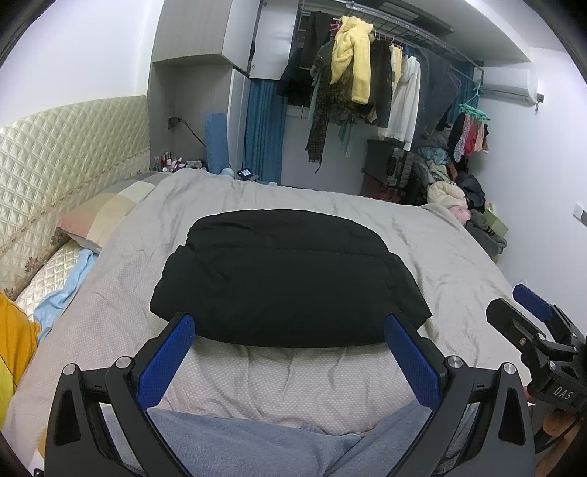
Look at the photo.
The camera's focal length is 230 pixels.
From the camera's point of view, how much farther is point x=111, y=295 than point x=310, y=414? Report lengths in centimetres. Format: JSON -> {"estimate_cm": 9.2}
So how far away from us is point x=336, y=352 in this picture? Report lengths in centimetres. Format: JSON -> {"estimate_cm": 40.6}
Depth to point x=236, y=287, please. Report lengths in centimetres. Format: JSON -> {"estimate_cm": 34.1}
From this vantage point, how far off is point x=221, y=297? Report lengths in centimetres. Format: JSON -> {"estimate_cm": 32.8}
